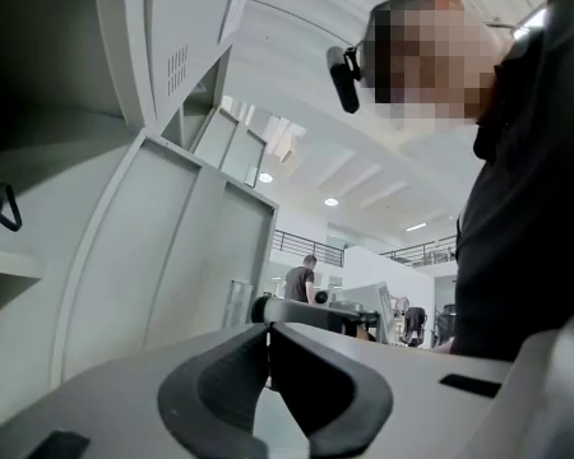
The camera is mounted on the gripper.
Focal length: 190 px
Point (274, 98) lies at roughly 53.8 in from the camera.
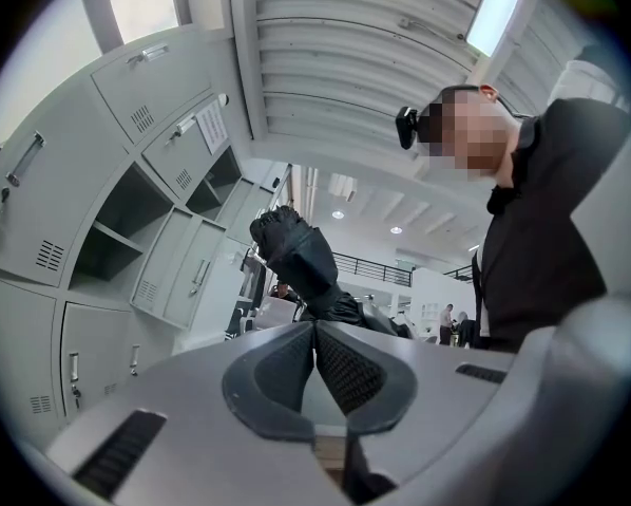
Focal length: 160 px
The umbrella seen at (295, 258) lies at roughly 8.4 in from the camera.
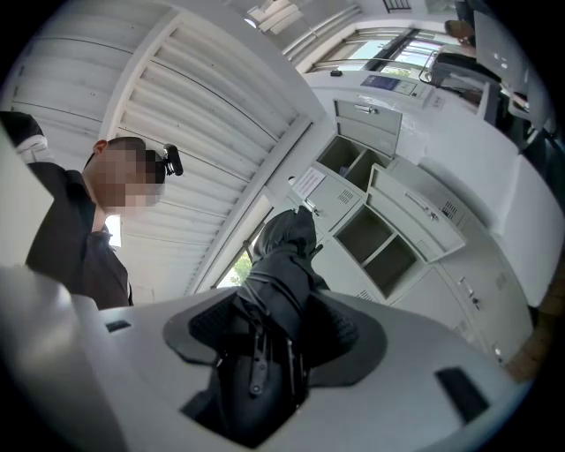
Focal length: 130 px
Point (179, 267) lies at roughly 86.1 in from the camera.
